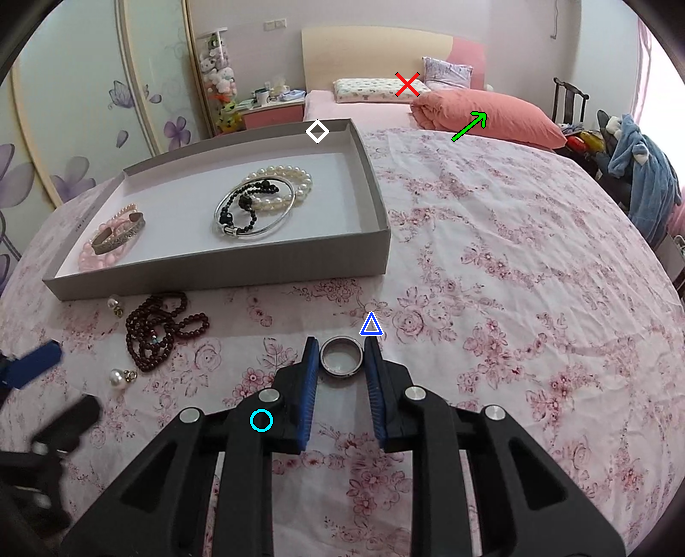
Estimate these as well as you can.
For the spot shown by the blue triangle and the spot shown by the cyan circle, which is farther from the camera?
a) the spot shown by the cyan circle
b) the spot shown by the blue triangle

b)

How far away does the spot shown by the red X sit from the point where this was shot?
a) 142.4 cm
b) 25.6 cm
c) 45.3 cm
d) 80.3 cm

a)

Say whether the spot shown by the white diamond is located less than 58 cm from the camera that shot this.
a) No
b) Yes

b)

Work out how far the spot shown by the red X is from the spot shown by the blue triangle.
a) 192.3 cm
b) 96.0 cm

a)

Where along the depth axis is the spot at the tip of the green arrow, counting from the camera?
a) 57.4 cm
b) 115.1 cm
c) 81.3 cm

c)

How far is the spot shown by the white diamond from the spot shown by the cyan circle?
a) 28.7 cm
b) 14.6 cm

a)

